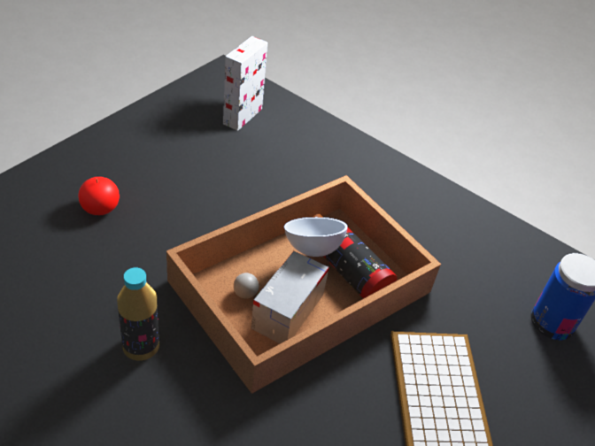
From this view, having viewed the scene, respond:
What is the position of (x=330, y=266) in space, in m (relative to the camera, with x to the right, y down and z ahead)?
(0.060, 0.078, 1.276)

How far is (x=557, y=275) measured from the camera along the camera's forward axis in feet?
3.76

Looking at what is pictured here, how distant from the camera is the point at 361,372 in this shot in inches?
44.45

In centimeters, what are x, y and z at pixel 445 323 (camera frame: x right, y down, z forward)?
(25.4, 17.2, 121.6)

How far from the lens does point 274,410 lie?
41.97 inches

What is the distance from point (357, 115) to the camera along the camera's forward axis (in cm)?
267.6

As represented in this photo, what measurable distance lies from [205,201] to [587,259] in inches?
27.16

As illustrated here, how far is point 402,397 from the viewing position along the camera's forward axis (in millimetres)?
1087

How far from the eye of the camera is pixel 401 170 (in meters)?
1.49

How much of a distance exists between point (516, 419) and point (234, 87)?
83.0cm

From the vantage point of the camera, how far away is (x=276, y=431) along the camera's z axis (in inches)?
41.03

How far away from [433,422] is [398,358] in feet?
0.39

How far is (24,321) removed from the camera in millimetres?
1133

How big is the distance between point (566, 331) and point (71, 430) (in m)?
0.80

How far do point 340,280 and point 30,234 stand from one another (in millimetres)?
548

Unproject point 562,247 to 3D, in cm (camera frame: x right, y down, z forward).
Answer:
(51.7, 4.7, 137.8)

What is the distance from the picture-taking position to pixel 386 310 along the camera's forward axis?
119.3 centimetres

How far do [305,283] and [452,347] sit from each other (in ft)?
0.87
